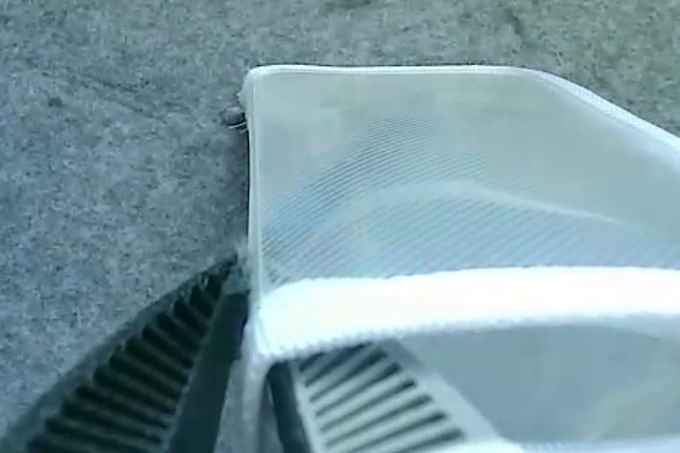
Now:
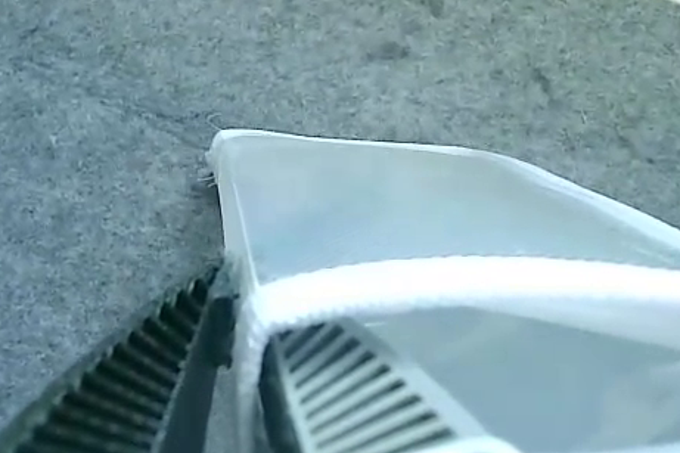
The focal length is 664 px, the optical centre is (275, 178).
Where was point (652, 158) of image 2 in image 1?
[632, 99]
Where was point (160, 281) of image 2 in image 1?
[117, 261]
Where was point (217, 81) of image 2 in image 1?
[167, 44]
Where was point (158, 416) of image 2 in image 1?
on the gripper
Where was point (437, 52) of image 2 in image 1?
out of view
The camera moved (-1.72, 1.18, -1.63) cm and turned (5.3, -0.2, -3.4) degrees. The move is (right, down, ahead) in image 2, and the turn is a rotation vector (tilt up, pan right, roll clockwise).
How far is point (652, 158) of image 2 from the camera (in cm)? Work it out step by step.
In image 1: (632, 99)
Lens distortion: small
Without the rotation = (632, 99) rotated by (-5.3, 0.2, 3.4) degrees = (635, 182)
Disparity in y = 182 - 158 = 24 px
Pixels from centre = 182 - 178 = 4 px
Depth = (focal length * move down - pixels from centre * move ahead) / disparity = (664 * 1.18 - 4 * (-1.63)) / 24 = (783.52 - (-6.52)) / 24 = 790.04 / 24 = 32.9 cm
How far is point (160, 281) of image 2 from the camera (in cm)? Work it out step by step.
In image 1: (117, 261)
Lens distortion: small
Without the rotation = (117, 261) rotated by (-5.3, 0.2, 3.4) degrees = (110, 314)
Disparity in x = 110 - 160 = -50 px
Pixels from centre = 110 - 275 = -165 px
Depth = (focal length * move right - pixels from centre * move ahead) / disparity = (664 * (-1.72) - (-165) * (-1.63)) / (-50) = (-1142.08 - 268.95) / (-50) = -1411.03 / (-50) = 28.2 cm
